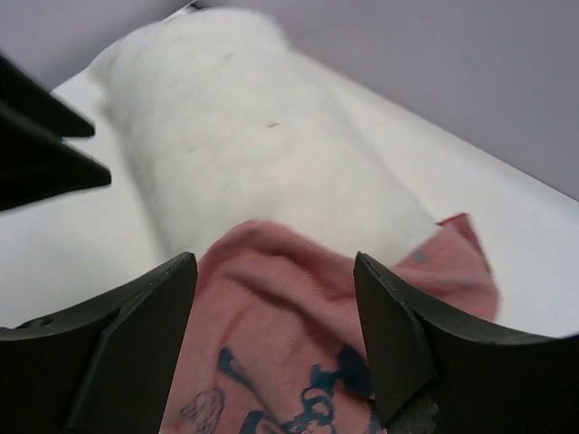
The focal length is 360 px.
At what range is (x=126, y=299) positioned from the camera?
92 millimetres

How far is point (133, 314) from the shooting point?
3.55 inches

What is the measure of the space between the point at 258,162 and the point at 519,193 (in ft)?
1.507

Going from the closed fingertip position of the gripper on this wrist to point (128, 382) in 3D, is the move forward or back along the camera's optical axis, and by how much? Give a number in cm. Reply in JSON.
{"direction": "back", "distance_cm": 6.1}

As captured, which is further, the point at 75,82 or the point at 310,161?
the point at 75,82

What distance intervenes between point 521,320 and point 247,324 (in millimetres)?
395

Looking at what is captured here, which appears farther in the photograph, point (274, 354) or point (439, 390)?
point (274, 354)

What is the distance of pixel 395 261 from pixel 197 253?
18.1 cm

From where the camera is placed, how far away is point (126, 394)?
87 mm

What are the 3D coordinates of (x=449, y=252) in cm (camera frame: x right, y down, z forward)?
(14.4, 2.7, 31.8)

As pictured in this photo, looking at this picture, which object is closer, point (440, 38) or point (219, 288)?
point (219, 288)

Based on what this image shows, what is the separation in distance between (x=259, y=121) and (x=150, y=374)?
31.6 cm

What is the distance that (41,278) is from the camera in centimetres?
50.0

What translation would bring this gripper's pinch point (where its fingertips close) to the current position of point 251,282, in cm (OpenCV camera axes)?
(-2.6, 3.4, 14.9)

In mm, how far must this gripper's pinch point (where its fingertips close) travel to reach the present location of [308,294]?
140

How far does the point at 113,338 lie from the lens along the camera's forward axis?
8.1cm

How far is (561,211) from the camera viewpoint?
55.2 cm

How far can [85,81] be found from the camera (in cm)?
69.1

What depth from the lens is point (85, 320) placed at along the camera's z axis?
77mm

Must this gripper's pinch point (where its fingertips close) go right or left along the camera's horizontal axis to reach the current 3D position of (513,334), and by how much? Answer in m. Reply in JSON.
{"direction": "right", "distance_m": 0.051}

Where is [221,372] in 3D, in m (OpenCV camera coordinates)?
(-0.058, 0.128, 0.301)

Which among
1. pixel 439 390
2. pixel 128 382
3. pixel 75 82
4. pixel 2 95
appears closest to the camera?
pixel 439 390

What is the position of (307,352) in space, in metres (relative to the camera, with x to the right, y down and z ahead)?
(0.014, 0.104, 0.283)

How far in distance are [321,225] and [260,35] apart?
0.365 meters

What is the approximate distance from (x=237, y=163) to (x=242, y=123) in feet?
0.184

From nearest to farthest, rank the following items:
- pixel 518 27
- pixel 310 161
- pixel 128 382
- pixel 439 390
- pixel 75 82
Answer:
pixel 439 390
pixel 128 382
pixel 310 161
pixel 518 27
pixel 75 82

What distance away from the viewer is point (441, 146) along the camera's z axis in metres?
0.610
